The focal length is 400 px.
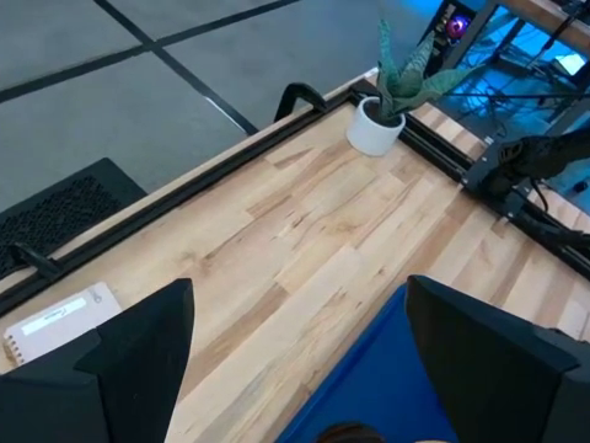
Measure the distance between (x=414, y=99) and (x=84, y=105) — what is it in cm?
170.5

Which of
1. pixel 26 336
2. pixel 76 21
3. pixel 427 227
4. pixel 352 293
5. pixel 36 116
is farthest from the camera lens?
pixel 76 21

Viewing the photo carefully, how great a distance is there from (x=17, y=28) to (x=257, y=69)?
132.5cm

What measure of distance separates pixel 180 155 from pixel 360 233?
4.408 feet

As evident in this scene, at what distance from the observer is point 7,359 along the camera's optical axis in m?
0.436

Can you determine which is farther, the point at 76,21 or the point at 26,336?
the point at 76,21

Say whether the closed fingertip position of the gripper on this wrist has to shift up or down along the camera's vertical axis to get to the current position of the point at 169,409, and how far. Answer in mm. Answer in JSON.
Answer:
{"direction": "down", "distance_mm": 21}

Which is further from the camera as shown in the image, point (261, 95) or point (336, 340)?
point (261, 95)

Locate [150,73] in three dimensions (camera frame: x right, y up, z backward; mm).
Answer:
(-789, 808, -2116)

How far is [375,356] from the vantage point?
1.911 feet

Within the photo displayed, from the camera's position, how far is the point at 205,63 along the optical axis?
2306 millimetres

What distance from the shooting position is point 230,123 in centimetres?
206.6

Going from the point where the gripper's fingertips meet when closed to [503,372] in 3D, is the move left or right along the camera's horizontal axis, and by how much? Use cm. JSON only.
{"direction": "right", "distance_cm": 3.5}

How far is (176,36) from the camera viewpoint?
2.378 meters

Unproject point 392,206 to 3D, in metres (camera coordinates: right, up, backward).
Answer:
(0.185, 0.029, -0.778)

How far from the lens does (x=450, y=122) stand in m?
1.003

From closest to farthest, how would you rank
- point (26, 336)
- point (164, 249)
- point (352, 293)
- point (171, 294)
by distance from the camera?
point (171, 294) < point (26, 336) < point (164, 249) < point (352, 293)

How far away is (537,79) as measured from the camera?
279.7cm

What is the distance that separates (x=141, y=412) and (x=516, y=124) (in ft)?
10.349

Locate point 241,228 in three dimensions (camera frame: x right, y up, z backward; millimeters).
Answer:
(-88, -11, -642)

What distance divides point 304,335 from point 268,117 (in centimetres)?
178.1

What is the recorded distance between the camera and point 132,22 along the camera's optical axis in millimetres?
2337

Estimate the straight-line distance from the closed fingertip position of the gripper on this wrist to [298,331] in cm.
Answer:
48.1

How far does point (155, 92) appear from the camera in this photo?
2.039 metres

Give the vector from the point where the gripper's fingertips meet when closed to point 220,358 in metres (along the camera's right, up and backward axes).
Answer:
(-0.099, -0.160, -0.405)

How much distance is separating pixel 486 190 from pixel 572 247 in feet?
0.650
